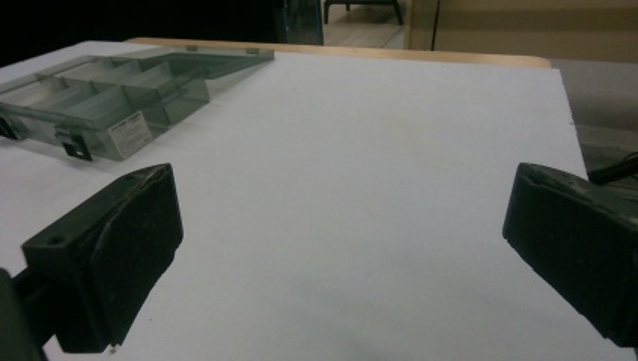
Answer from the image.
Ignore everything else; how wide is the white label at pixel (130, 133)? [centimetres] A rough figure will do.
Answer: 3
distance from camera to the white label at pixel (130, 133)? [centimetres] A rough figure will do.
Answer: 28
